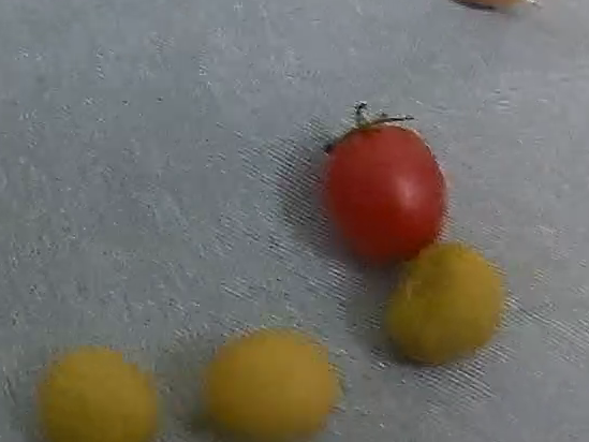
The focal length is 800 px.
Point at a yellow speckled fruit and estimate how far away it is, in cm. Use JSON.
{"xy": [270, 384], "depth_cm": 16.1}
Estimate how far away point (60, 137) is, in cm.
19.7
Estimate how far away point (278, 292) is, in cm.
18.5
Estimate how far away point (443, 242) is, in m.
0.176
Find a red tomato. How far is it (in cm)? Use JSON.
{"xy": [383, 176], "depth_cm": 17.6}
